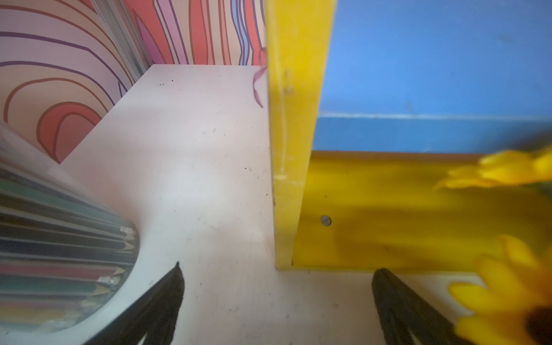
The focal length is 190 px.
Seen from the camera, which is farther off, the point at 162,214 or the point at 280,195? Answer in a sentence.
The point at 162,214 is the more distant one.
How far does the point at 465,15 lie from the point of view of this shot? No need to be exact. Tell me briefly.
Somewhere near 9 centimetres.
What distance separates the point at 174,68 from the camera? No need to be exact. Tell me briefly.
About 37 centimetres from the camera.
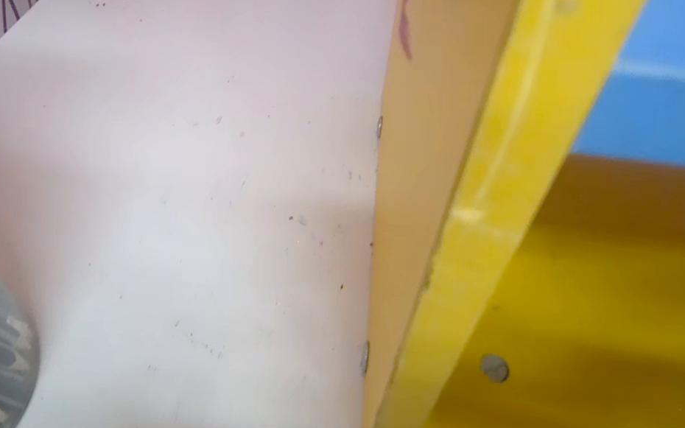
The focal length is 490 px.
Seen from the camera, which is farther off, the point at 244,23 or the point at 350,255? Answer in a sentence.
The point at 244,23 is the more distant one.
How far does the point at 285,51 lie from the point of view of this shot? No need to be exact. Tell me briefly.
Somewhere near 32 centimetres.
What distance separates the point at 131,303 from the camera? No need to be exact. Tell me briefly.
About 19 centimetres from the camera.
